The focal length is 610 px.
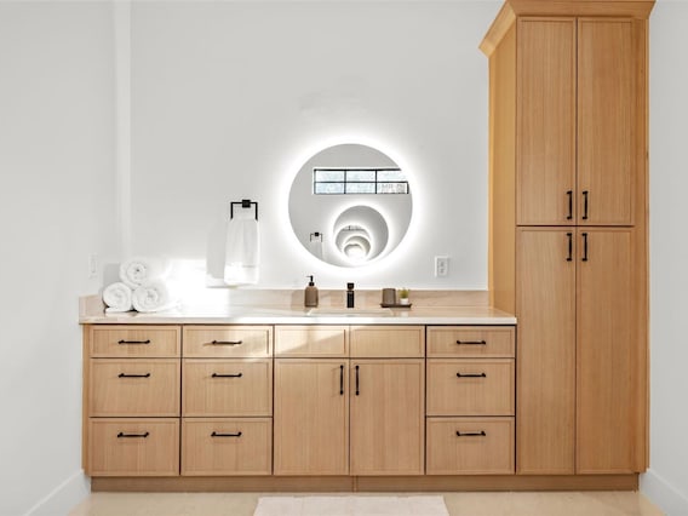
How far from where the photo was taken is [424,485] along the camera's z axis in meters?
3.05

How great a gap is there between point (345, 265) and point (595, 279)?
1.37 metres

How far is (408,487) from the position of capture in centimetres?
306

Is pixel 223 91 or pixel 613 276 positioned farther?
pixel 223 91

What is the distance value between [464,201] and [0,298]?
240 centimetres

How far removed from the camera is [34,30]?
2551 mm

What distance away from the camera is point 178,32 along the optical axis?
3.60 m

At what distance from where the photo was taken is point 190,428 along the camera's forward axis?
2.99 m

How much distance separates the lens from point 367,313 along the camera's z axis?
331 centimetres

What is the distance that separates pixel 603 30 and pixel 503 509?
2.39 m

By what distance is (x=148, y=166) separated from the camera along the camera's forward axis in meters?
3.60

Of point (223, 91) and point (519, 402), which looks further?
point (223, 91)

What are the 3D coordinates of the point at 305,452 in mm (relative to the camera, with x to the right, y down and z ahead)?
(-185, 945, 2978)

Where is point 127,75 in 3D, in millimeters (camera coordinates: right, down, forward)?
(-1257, -1061, 3592)

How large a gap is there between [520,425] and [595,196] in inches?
47.1

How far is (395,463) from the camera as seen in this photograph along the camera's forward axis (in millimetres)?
2977

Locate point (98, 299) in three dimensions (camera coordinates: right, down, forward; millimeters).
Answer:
(-1263, 216, 3186)

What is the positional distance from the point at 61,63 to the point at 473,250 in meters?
2.33

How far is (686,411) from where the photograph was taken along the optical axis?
265cm

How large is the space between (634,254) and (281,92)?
2.13 m
